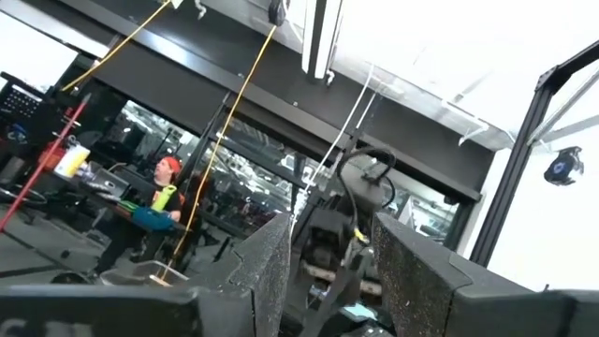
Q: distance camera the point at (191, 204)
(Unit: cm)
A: 284.1
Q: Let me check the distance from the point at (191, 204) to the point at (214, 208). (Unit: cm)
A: 58.6
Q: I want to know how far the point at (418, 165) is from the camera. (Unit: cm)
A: 358.0
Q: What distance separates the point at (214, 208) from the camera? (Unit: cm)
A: 341.5
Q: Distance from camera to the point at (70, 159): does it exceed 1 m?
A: yes
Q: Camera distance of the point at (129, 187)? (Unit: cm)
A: 216.1
